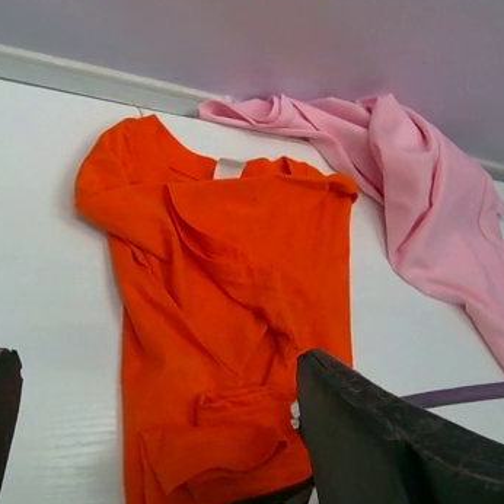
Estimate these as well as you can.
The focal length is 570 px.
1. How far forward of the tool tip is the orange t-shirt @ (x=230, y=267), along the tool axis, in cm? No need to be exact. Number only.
24
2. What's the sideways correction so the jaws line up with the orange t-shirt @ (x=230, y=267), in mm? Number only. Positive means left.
-48
